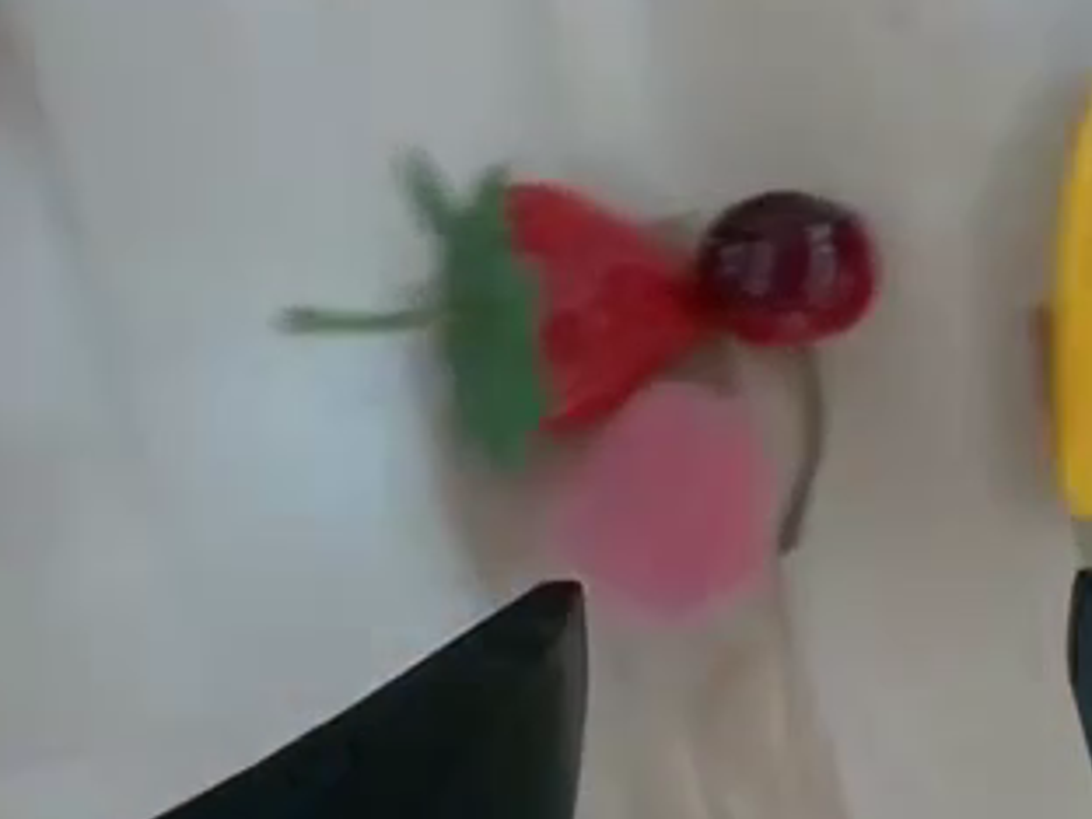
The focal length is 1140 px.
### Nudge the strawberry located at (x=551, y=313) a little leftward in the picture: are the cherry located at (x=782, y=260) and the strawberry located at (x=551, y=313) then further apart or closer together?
further apart

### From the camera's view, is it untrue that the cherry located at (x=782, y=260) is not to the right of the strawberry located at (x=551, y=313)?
yes

